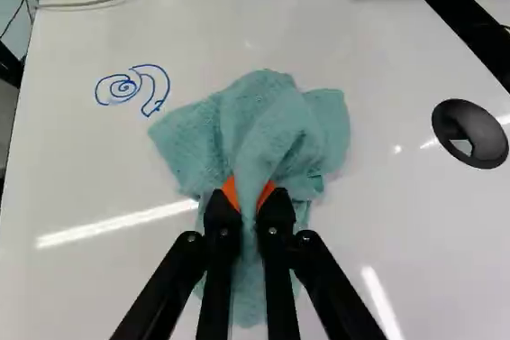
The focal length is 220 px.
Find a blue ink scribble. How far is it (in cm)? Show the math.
Location: (124, 87)
Edges: (101, 78), (168, 95)
Span in the image = sqrt((168 - 101)^2 + (95 - 78)^2) = 69 px
Physical span ≈ 8.6 cm
Depth = focal length * physical span / span in the image = 220 * 8.6 / 69 = 27.4 cm
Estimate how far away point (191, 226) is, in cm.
19.5
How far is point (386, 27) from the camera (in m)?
0.31
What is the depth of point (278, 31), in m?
0.30
